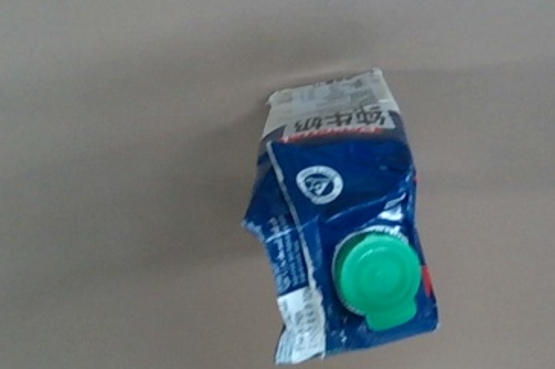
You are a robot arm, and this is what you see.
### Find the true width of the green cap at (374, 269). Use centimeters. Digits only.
3.2

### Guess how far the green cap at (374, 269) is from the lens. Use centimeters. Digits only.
21.5

